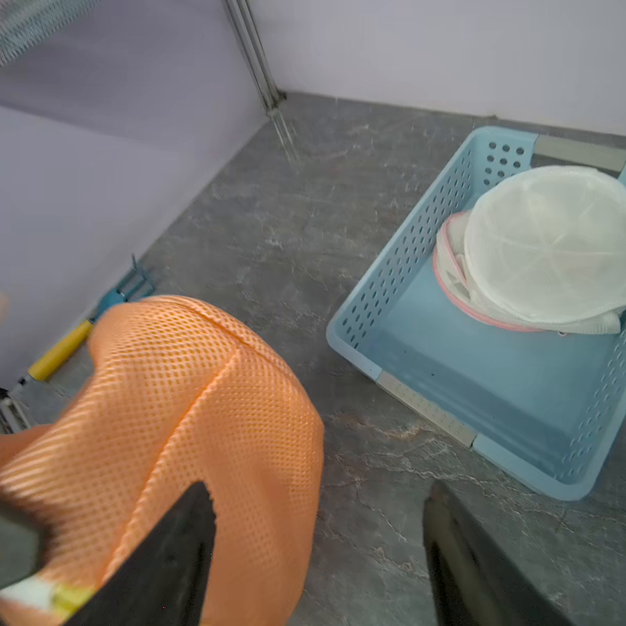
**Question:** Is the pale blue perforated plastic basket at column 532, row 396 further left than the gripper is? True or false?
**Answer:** False.

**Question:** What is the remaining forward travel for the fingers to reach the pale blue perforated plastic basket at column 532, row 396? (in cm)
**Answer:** 18.9

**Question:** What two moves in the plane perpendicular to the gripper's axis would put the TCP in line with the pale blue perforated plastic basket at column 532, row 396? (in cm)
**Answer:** 19.5 right and 12.4 down

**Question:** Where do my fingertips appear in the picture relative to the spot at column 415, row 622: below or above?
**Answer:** Above.

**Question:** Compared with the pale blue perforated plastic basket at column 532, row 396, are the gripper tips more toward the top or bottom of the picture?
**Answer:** Bottom.

